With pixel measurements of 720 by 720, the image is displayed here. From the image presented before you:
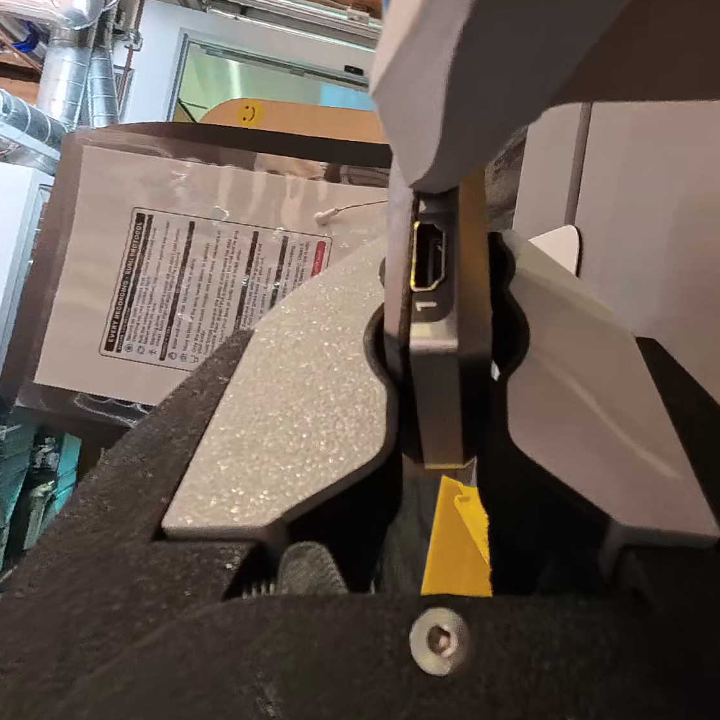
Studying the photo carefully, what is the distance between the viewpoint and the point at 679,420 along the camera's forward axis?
73mm

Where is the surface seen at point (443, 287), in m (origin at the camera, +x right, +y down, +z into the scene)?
(0.014, -0.012, 0.083)

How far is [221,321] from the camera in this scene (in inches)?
17.70

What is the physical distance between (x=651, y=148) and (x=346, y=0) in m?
2.95

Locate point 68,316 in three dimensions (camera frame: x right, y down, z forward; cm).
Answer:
(-23.8, -4.4, 48.3)

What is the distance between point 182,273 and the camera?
1.498 feet

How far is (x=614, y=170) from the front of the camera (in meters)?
0.36

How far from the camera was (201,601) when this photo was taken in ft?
0.21

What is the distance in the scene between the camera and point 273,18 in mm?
4312

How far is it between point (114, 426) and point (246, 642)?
18.07 inches

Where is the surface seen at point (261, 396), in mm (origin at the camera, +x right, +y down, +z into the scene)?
(-14, 5, 86)

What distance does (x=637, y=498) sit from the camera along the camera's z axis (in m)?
0.07

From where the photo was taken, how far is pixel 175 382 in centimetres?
46.2

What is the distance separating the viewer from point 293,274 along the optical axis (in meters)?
0.43
